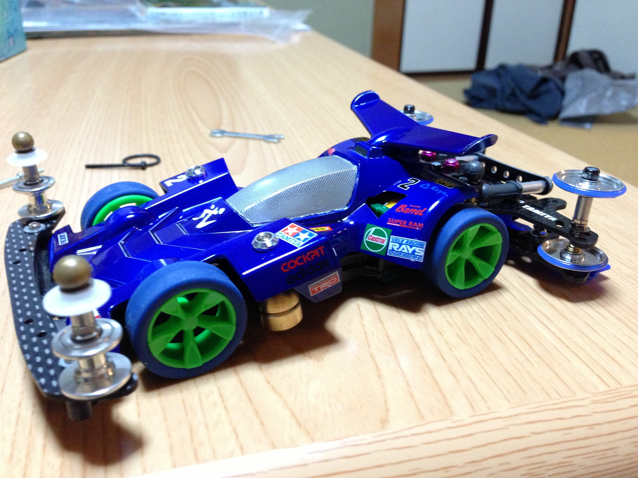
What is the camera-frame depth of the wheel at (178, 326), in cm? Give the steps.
Edges: (125, 319), (246, 319)
True span across the view ≈ 2.8 cm
Span in pixels = 246 − 125 = 121 px
Focal length ≈ 610 px
Distance = focal length × true span / span in pixels = 610 × 2.8 / 121 = 14.1 cm
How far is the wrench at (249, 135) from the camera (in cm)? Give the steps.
Edges: (210, 132), (282, 138)
True span across the view ≈ 3.9 cm
Span in pixels = √((282 − 210)² + (138 − 132)²) = 72 px
Distance = focal length × true span / span in pixels = 610 × 3.9 / 72 = 33.0 cm
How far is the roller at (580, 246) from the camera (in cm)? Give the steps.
Edges: (593, 166), (569, 280)
True span across the view ≈ 3.3 cm
Span in pixels = √((593 − 569)² + (280 − 166)²) = 116 px
Distance = focal length × true span / span in pixels = 610 × 3.3 / 116 = 17.4 cm
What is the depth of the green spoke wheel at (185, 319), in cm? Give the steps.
Edges: (125, 317), (247, 317)
True span across the view ≈ 2.8 cm
Span in pixels = 247 − 125 = 122 px
Distance = focal length × true span / span in pixels = 610 × 2.8 / 122 = 14.0 cm
